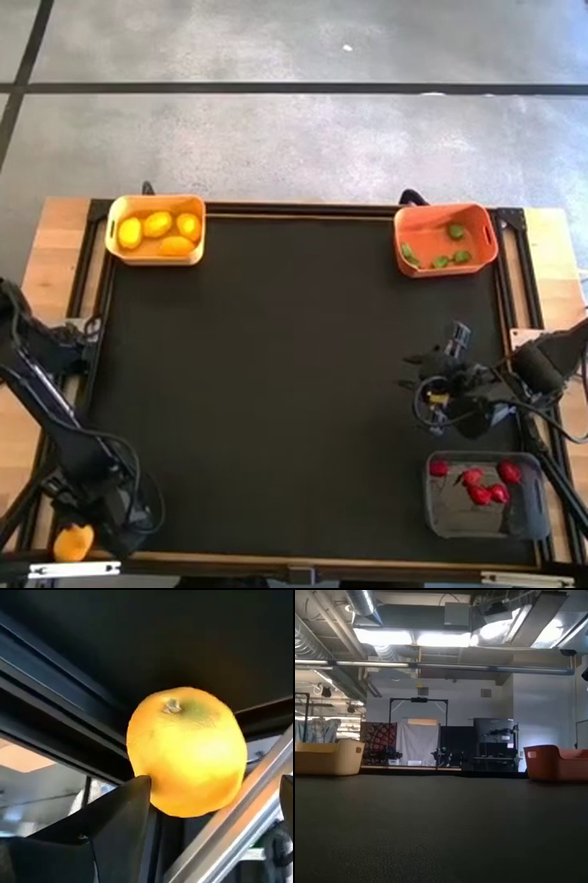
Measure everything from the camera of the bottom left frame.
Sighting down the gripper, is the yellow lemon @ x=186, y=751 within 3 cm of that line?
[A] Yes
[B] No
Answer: [A]
